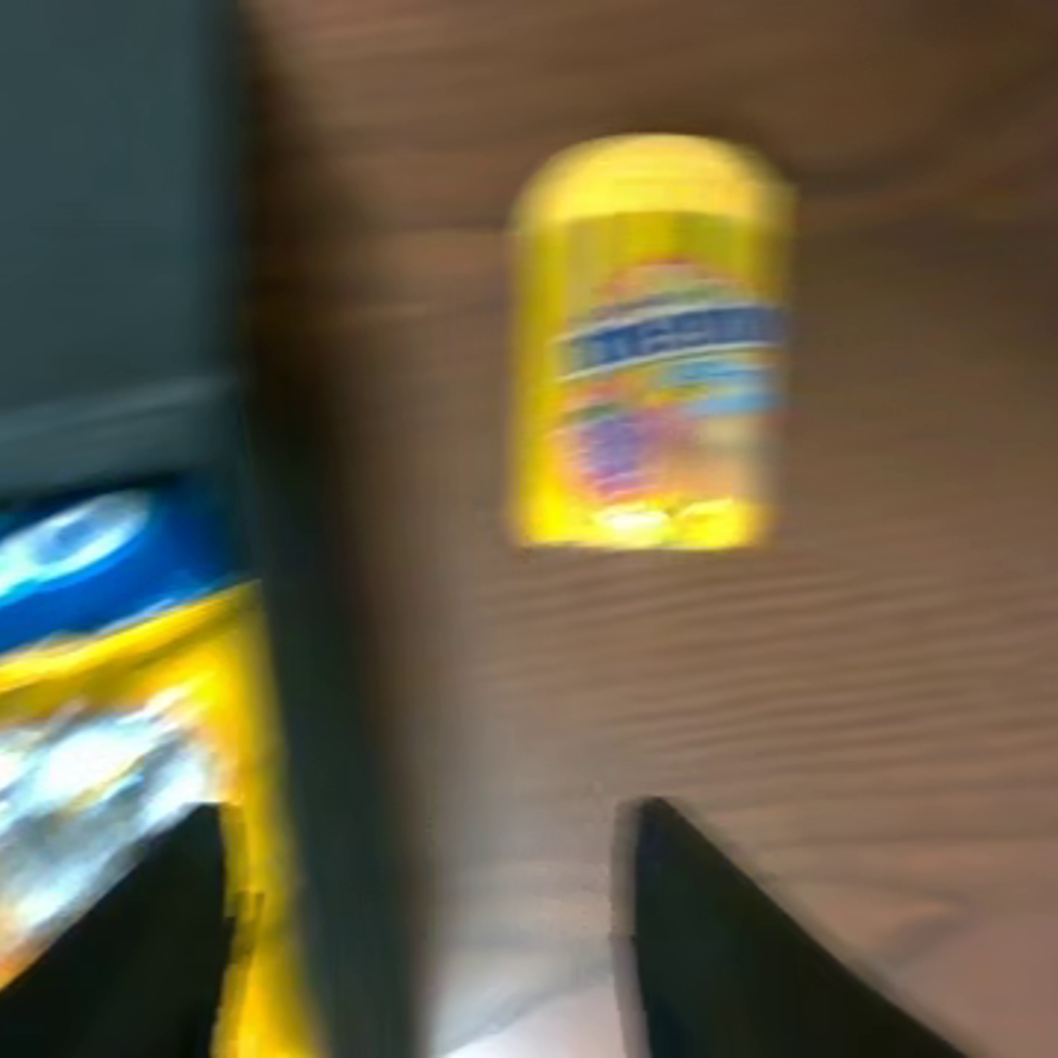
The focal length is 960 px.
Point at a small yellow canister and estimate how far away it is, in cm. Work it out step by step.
Location: (648, 339)
Endpoints: (644, 546), (654, 135)
Apparent span = sqrt((654 - 644)^2 + (546 - 135)^2) = 411 px
Actual span ≈ 9.1 cm
Depth = focal length * actual span / apparent span = 960 * 9.1 / 411 = 21.3 cm
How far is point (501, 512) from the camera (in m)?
0.264
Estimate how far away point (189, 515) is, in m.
0.238
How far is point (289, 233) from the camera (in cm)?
27.5
